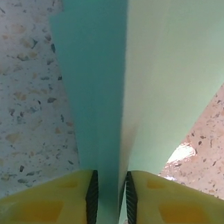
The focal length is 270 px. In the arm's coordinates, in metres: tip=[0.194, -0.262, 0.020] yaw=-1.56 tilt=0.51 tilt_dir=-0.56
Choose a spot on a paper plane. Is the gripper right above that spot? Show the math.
Paper plane: at (178, 50)
Spot straight below the gripper: (107, 176)
Offset right in the picture ≈ 0.032 m
Offset up in the picture ≈ 0.048 m
Picture right, in the arm's axes = (cos(yaw), sin(yaw)) = (cos(-1.56), sin(-1.56)) = (0.011, -1.000)
Picture up, in the arm's axes = (-sin(yaw), cos(yaw)) = (1.000, 0.011)
Move = offset right · picture right + offset up · picture up = 0.032 · (0.011, -1.000) + 0.048 · (1.000, 0.011) = (0.048, -0.031) m
New position = tip + move = (0.194, -0.262) + (0.048, -0.031) = (0.242, -0.293) m
Distance to move = √(0.048² + (-0.031)²) = 0.057 m
Lined up (within 0.02 m)? 0.057 ≥ 0.02, so no
